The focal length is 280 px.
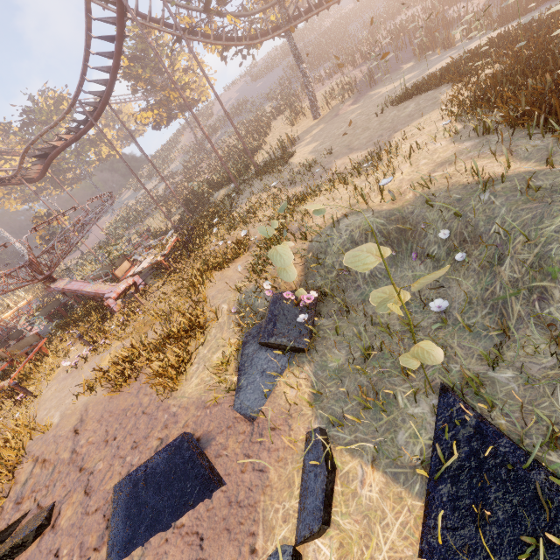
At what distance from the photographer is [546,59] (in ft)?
19.1

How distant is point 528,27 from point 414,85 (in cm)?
380

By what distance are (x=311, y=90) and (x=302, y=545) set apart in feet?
89.9

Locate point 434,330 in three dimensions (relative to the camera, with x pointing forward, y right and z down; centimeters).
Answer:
(376, 208, 68)

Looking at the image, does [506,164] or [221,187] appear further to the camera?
[221,187]

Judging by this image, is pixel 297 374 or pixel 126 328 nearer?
pixel 297 374

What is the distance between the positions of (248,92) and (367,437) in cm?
6490

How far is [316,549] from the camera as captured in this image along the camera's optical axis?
2562 millimetres

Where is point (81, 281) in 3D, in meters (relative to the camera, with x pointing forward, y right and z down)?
(13.04, -9.23, 0.06)

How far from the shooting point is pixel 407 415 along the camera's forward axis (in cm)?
307

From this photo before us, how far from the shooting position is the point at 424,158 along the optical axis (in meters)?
5.93

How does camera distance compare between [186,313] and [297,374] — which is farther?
[186,313]

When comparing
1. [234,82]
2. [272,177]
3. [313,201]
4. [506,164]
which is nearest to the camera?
[506,164]

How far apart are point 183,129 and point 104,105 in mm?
53097

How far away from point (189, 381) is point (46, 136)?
58307 mm

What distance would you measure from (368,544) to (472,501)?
37.2 inches

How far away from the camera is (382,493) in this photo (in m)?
2.64

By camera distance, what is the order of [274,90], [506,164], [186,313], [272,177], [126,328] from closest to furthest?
[506,164], [186,313], [126,328], [272,177], [274,90]

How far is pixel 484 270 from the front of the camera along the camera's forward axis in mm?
3496

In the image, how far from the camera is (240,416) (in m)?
4.24

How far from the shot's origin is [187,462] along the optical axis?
3984mm

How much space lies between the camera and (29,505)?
5.09m

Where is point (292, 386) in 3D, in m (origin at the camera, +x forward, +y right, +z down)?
(4.20, 0.19, 1.59)
